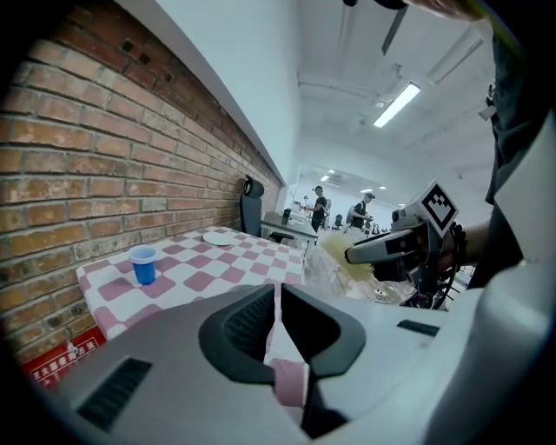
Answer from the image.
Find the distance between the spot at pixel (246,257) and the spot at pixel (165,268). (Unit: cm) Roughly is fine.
32

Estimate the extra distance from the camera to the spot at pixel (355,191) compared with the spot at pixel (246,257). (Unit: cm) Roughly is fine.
371

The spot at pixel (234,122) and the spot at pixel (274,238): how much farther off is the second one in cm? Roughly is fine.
81

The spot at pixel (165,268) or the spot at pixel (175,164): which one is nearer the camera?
spot at pixel (165,268)

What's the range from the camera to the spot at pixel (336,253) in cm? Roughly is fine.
19

